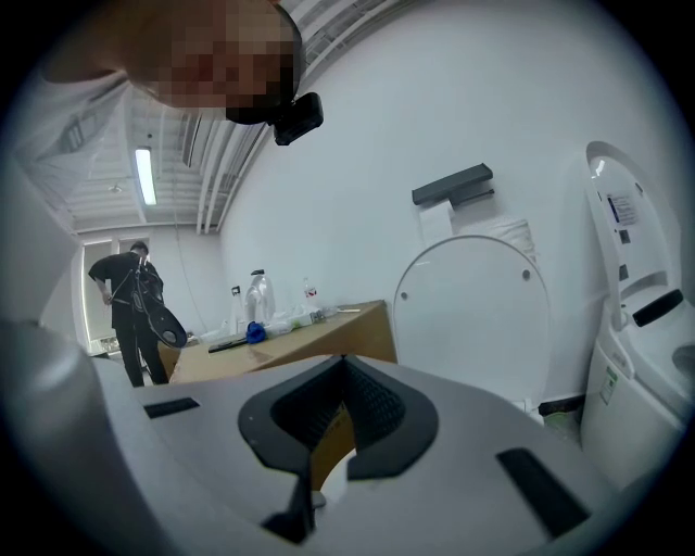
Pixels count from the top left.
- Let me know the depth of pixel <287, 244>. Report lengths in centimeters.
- about 126.9 cm
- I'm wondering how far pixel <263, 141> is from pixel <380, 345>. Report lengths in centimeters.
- about 230.4 cm
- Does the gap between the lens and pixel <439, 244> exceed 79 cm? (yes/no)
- no
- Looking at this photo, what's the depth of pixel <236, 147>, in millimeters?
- about 1415 mm
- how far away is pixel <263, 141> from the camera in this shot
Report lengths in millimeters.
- about 1430 mm
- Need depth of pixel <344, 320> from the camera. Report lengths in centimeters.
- about 59.6 cm
